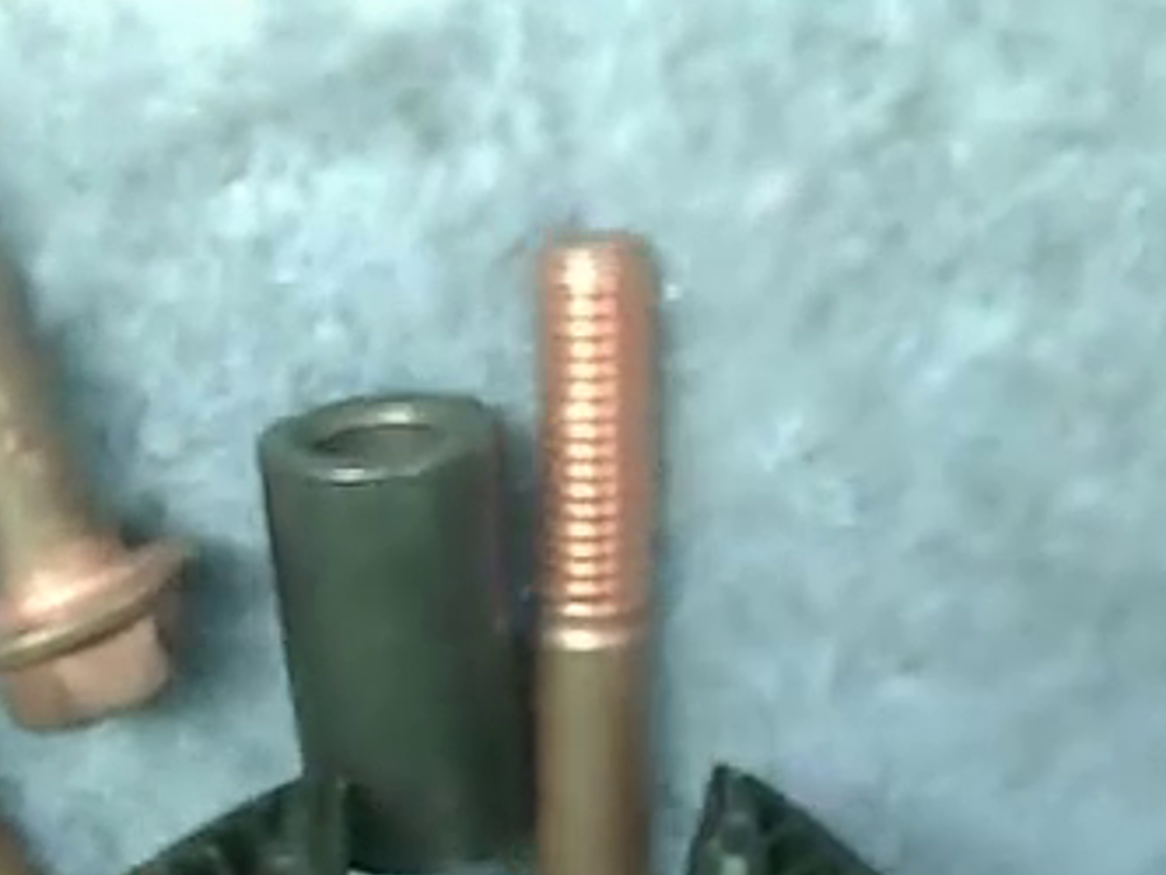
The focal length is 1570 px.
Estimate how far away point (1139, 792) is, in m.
0.130
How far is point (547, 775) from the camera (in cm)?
12.4
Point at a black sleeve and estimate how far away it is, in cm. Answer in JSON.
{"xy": [400, 617], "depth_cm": 11.3}
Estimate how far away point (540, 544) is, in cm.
12.1
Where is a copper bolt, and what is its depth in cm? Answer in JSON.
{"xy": [583, 631], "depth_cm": 11.9}
